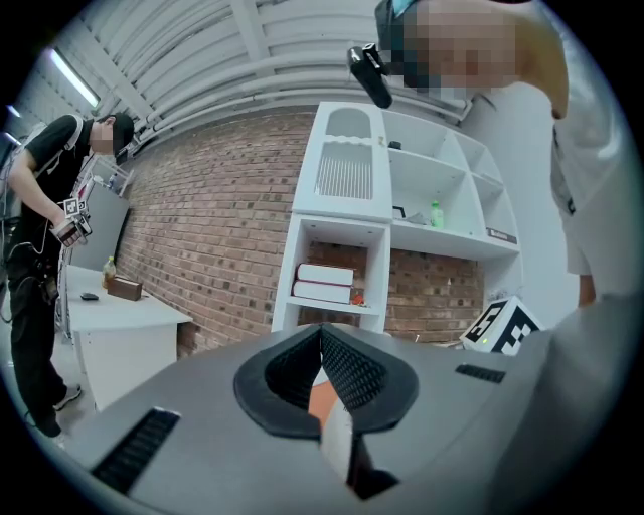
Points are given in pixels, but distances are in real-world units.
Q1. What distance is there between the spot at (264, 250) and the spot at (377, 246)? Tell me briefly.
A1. Around 55.3 cm, point to point.

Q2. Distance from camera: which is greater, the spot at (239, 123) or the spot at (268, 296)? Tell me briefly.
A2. Farther: the spot at (239, 123)

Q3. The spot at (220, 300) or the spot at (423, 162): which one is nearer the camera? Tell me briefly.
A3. the spot at (423, 162)

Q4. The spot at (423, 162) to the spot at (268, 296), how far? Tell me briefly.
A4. Roughly 91.9 cm in a straight line.

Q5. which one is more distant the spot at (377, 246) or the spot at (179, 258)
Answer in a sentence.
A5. That's the spot at (179, 258).

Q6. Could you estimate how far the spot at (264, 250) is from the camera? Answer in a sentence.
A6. It's about 75.8 cm away.

